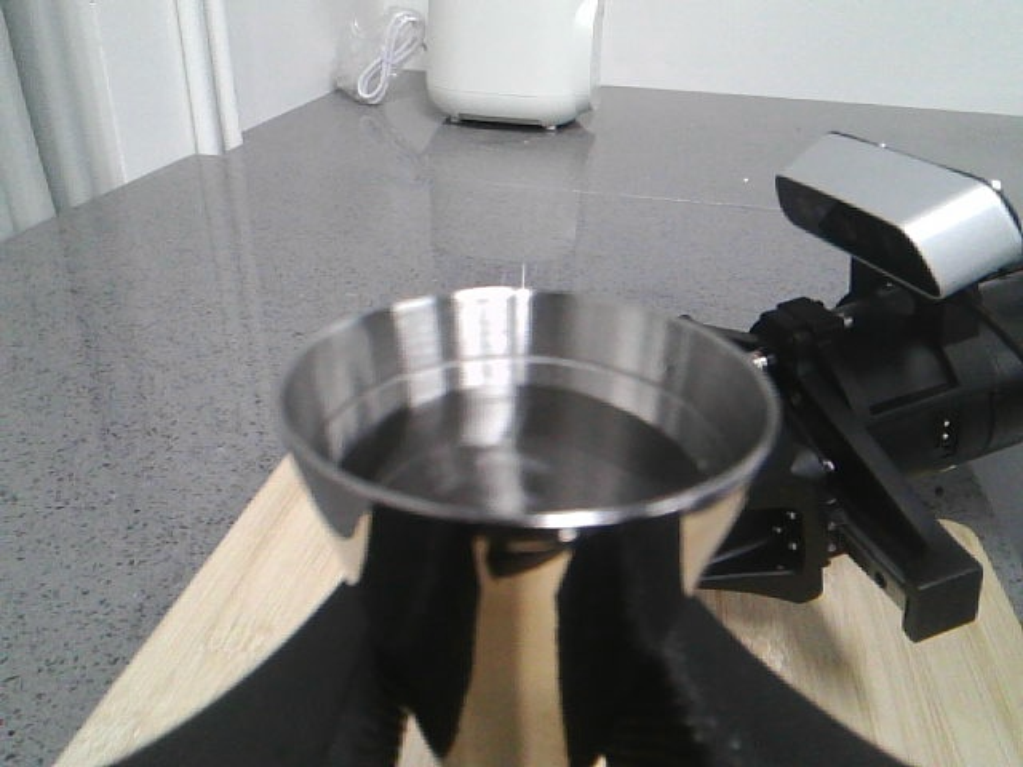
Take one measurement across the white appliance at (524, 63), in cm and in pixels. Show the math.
Real size ≈ 20.4 cm
Opposite edges: (427, 63), (598, 63)
Apparent size = 598 - 427 = 171 px
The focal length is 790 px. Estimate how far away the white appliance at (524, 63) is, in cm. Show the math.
Distance = focal length × real size / apparent size = 790 × 20.4 / 171 = 94.2 cm
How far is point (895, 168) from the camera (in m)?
0.220
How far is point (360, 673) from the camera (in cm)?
7.4
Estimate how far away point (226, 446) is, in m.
0.363
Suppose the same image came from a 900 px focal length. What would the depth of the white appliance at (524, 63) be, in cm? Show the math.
Distance = focal length × real size / apparent size = 900 × 20.4 / 171 = 107.4 cm
